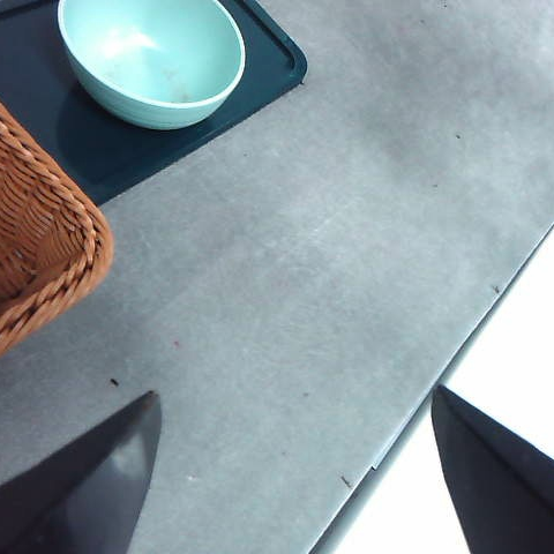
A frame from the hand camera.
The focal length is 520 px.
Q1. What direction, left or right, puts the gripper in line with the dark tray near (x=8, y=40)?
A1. left

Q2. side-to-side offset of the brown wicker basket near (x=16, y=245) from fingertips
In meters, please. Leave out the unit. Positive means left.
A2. 0.165

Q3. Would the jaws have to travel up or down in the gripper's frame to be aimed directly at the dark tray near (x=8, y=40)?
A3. up

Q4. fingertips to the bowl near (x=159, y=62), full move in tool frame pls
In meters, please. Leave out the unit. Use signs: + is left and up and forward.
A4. (0.108, 0.084, 0.332)

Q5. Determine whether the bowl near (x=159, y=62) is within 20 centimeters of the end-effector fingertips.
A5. no

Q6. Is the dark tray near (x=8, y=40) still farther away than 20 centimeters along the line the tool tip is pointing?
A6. yes

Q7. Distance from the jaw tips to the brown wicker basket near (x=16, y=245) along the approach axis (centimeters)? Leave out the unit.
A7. 18.9

